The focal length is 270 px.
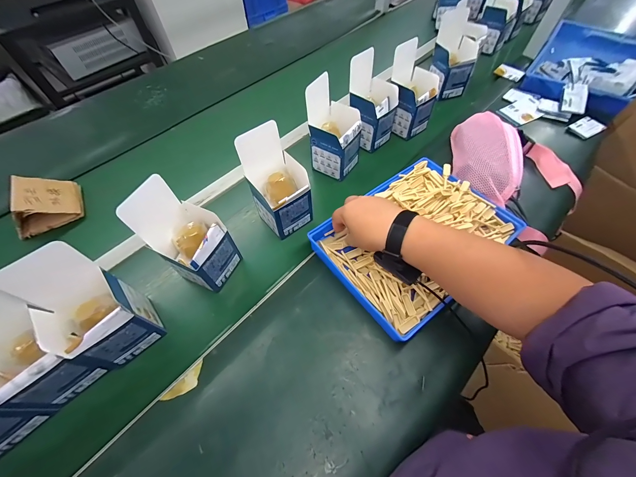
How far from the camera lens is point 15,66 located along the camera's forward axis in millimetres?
1713

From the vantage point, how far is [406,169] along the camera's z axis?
0.561m

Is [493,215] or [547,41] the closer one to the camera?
[493,215]

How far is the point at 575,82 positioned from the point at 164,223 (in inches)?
40.70

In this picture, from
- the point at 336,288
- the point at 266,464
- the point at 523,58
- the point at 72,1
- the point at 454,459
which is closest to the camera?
the point at 454,459

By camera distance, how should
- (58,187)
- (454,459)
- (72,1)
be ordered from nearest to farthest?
(454,459) < (58,187) < (72,1)

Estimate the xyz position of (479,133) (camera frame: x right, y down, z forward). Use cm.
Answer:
(35.1, -22.9, 58.5)

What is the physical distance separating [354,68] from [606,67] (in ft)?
2.177

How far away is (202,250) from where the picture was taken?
1.333 feet

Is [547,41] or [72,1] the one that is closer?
[547,41]

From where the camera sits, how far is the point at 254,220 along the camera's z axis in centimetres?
56.0

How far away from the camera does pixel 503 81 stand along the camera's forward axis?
80.6 cm

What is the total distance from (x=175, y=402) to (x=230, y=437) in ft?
0.306

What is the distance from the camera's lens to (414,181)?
54.0cm

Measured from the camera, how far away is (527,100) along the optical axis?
717mm

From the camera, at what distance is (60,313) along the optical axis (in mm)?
370

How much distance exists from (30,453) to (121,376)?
0.150m

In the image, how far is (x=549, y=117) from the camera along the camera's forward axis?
0.692 meters

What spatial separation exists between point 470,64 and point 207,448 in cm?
99.3

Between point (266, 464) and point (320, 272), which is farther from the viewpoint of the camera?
point (320, 272)

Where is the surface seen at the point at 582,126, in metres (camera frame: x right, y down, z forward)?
(0.643, -0.271, 0.651)

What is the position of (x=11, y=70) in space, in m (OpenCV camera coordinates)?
(-1.976, -1.084, 1.729)

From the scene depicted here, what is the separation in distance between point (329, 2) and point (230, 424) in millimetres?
1539
